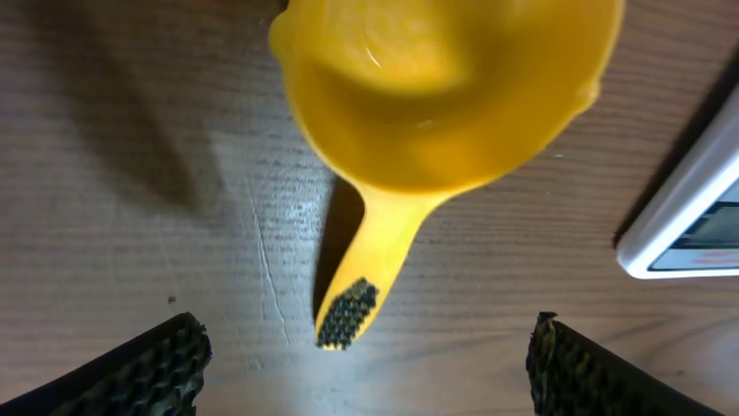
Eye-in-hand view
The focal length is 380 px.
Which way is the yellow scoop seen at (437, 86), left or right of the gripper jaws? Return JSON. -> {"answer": "right"}
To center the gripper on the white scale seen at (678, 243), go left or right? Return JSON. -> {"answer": "right"}
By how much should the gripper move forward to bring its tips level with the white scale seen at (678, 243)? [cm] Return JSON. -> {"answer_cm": 5.4}
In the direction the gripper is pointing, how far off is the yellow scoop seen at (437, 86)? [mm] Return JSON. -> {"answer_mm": 36}
